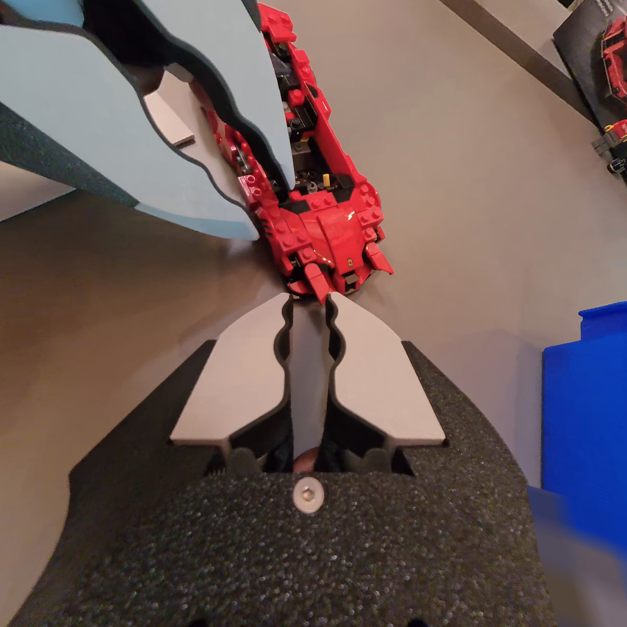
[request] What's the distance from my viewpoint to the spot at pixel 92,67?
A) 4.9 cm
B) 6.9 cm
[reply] B)
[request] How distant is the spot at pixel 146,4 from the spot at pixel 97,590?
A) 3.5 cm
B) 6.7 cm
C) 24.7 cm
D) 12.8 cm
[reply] D)
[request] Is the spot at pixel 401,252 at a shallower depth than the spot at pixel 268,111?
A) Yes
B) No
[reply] B)
